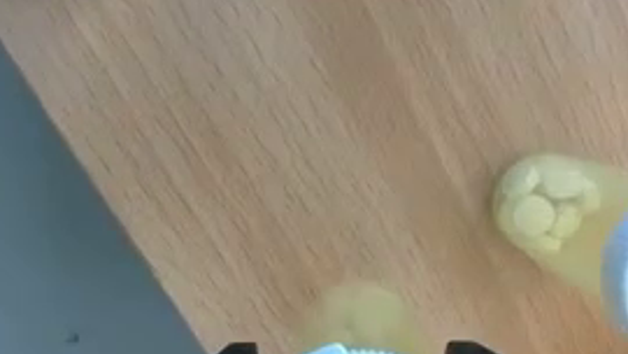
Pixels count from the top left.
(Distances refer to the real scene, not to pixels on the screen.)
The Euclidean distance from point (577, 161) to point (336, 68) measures 54 mm.
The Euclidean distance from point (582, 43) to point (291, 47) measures 61 mm.
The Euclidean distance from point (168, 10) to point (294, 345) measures 75 mm.
